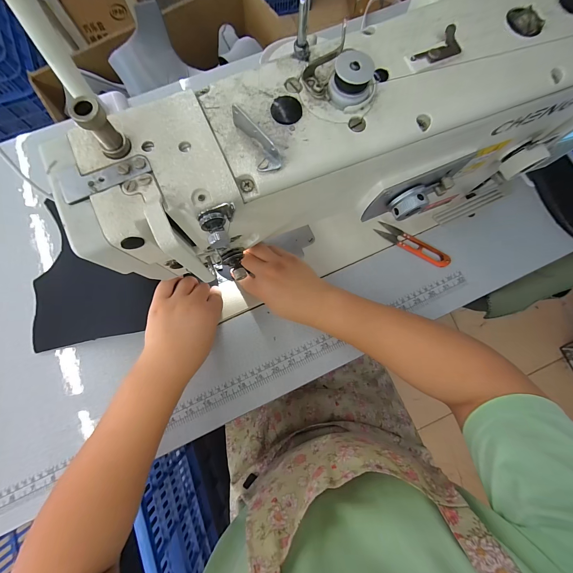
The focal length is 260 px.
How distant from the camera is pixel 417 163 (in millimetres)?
229

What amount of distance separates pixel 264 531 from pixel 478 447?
0.710ft

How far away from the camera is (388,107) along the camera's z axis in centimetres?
18.0

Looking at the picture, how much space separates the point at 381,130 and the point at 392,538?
12.44 inches

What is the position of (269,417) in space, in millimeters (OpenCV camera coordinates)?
(-35, 259, 520)

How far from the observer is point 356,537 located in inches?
9.03

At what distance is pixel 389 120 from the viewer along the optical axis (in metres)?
0.180

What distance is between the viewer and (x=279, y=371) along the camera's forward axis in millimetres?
367

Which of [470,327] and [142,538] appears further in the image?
[470,327]

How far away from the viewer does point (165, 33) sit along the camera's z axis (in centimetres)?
57.2

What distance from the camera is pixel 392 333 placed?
297mm

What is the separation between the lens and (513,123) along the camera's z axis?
223 millimetres

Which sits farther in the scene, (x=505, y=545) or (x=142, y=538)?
(x=142, y=538)

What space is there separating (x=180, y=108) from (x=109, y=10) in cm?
147.7

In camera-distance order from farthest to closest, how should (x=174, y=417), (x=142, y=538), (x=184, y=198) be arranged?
(x=142, y=538), (x=174, y=417), (x=184, y=198)

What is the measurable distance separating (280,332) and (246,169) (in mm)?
251

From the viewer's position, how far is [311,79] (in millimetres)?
180

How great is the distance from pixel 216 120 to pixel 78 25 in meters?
1.553

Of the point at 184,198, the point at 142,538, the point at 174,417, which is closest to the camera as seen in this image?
the point at 184,198

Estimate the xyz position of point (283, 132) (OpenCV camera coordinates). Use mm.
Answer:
(-2, -102, 175)

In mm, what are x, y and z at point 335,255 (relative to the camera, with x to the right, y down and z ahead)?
(75, -48, 402)

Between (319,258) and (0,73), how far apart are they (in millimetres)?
1308

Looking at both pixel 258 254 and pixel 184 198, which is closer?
pixel 184 198
